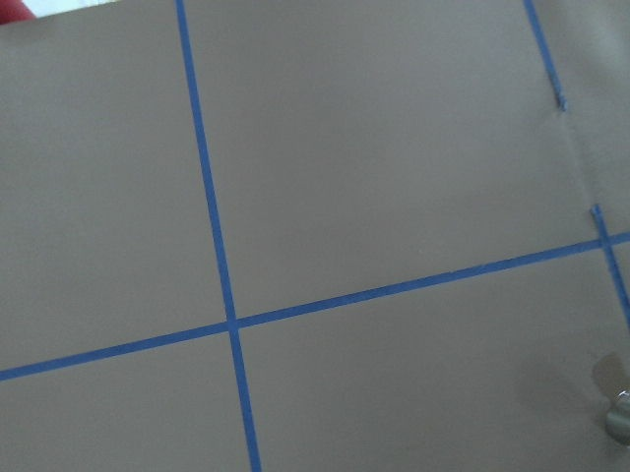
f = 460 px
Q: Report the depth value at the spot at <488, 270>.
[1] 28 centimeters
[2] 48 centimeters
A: 2
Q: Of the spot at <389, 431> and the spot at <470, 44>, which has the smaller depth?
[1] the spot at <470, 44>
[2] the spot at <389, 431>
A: 2
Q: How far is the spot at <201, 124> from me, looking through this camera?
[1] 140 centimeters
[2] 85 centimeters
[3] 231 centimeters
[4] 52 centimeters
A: 4
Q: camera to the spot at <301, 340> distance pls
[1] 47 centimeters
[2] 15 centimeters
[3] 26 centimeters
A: 1
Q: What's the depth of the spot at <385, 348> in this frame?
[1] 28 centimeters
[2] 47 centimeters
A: 2
